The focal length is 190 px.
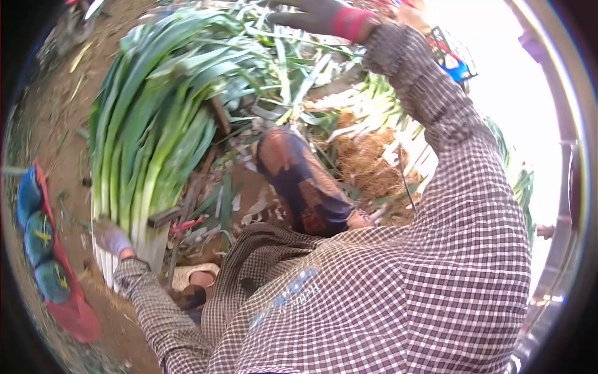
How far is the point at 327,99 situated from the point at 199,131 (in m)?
0.65

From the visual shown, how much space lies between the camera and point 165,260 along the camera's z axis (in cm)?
70.1

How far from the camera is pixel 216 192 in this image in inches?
29.51

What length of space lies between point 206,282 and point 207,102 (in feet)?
2.12

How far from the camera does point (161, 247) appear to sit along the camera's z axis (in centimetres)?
49.3

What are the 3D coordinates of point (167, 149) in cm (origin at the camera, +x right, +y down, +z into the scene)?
(-25.1, -7.9, 32.1)

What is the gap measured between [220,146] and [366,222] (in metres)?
0.62

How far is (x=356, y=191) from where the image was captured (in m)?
0.87

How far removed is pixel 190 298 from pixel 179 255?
258mm

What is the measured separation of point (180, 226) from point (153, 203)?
0.20 meters

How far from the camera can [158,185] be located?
0.36 metres

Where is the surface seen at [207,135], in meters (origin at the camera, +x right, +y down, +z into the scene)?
(-0.238, -0.150, 0.490)

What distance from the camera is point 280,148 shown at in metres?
0.35

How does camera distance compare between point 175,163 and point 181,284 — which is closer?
point 175,163

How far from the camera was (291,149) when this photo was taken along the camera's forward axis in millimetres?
358

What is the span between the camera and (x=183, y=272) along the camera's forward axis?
662mm

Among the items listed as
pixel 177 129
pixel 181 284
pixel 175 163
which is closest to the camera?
pixel 177 129

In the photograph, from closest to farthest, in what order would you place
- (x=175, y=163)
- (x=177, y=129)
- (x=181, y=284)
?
(x=177, y=129) → (x=175, y=163) → (x=181, y=284)

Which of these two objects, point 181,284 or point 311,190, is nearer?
point 311,190

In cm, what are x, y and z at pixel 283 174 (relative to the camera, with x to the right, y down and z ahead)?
(-1.7, -2.8, 36.6)

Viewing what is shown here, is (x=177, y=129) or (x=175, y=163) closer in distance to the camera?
(x=177, y=129)

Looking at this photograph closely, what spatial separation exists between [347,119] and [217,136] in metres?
0.54

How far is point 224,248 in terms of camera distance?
0.77m
